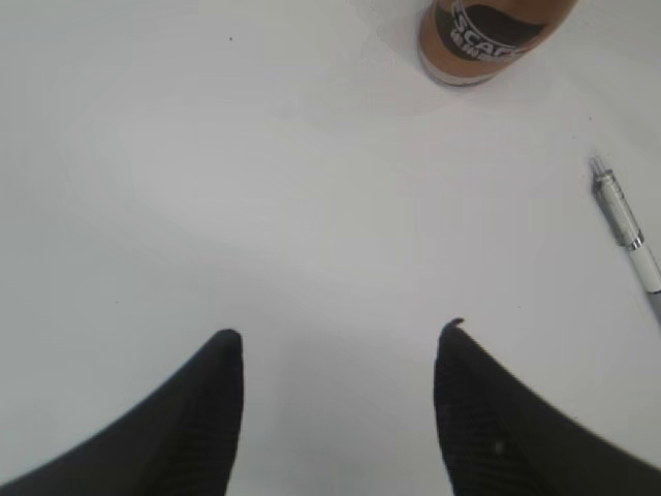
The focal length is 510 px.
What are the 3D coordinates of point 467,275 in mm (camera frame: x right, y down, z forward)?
(85, 28, 319)

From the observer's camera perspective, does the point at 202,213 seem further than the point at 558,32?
No

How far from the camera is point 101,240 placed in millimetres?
288

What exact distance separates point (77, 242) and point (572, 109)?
0.31 metres

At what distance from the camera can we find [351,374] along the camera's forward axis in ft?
1.00

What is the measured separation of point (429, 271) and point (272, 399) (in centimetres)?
12.2

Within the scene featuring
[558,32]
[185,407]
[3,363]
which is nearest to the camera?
[185,407]

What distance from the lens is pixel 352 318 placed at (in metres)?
0.31

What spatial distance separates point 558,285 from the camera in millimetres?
327

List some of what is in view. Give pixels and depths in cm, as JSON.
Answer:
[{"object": "pen", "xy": [625, 222], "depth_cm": 32.6}, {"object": "coffee", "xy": [485, 40], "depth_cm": 25.3}]

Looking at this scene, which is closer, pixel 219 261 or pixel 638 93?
pixel 219 261

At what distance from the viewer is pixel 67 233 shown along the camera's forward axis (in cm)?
28.5

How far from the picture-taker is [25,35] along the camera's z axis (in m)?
0.28

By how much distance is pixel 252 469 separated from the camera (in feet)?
0.97

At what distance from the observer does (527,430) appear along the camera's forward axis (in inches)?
3.04

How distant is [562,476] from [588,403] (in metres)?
0.31

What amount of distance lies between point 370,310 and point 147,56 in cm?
19.8

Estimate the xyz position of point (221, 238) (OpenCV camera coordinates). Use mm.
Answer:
(-64, 4, 298)
